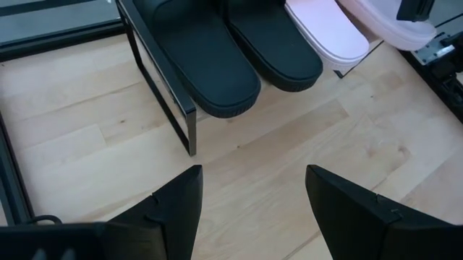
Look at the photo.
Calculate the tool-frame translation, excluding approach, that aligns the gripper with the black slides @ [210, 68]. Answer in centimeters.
3.6 centimeters to the left, 3.4 centimeters up

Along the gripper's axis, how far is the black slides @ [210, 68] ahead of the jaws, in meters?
Approximately 0.163 meters

